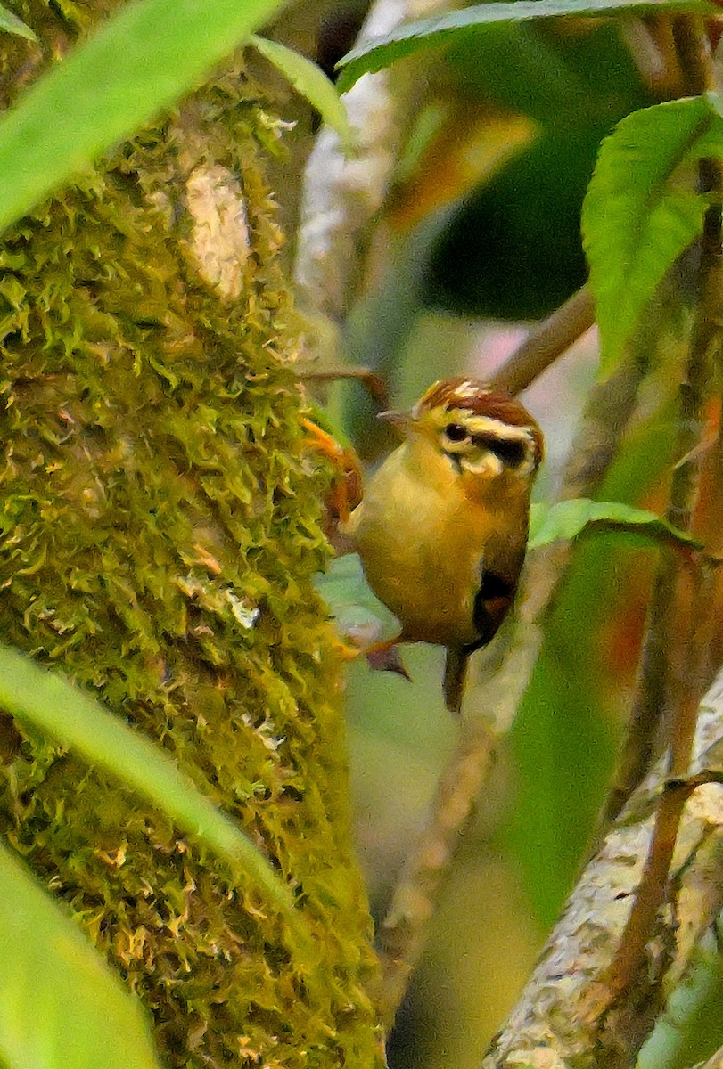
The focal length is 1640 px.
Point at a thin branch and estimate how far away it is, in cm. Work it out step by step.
Pixel: (431, 864)
Edge pixels: (384, 1022), (480, 725)
Size in pixels = sqrt((480 - 384)**2 + (1022 - 725)**2) = 312 px
True size ~ 7.2 cm
Depth = focal length * true size / size in pixels = 1640 * 7.2 / 312 = 37.8 cm
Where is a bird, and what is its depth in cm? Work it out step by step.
Pixel: (449, 518)
Edge pixels: (446, 704), (469, 379)
Size in pixels = sqrt((469 - 446)**2 + (704 - 379)**2) = 326 px
True size ~ 7.9 cm
Depth = focal length * true size / size in pixels = 1640 * 7.9 / 326 = 39.7 cm
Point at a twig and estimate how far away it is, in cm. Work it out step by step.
Pixel: (546, 343)
Edge pixels: (497, 388), (592, 297)
Size in pixels = sqrt((592 - 497)**2 + (388 - 297)**2) = 132 px
True size ~ 3.5 cm
Depth = focal length * true size / size in pixels = 1640 * 3.5 / 132 = 43.5 cm
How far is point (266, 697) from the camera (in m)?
0.29
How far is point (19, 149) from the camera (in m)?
0.20
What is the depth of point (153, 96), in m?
0.20
